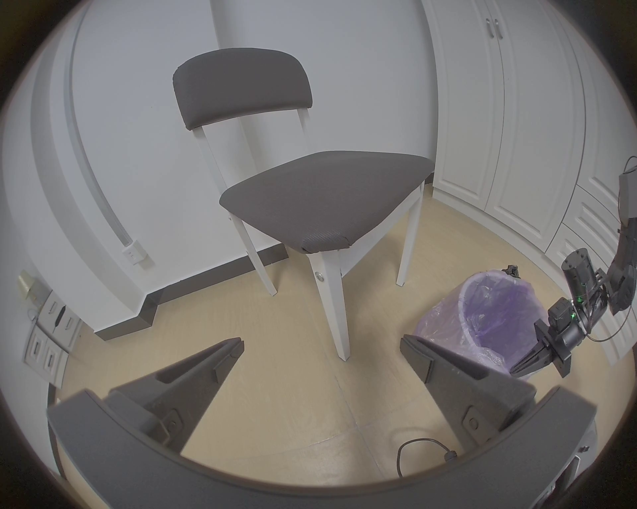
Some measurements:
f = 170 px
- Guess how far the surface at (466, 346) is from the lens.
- 20.4 cm.
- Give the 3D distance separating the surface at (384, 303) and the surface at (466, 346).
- 35.4 cm.
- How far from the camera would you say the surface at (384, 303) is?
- 55.7 cm.
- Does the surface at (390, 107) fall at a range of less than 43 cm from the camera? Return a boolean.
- False
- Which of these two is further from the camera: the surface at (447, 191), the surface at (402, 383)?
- The surface at (447, 191).
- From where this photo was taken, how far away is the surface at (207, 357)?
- 6.3 cm.
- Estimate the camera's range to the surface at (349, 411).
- 33.6 cm.
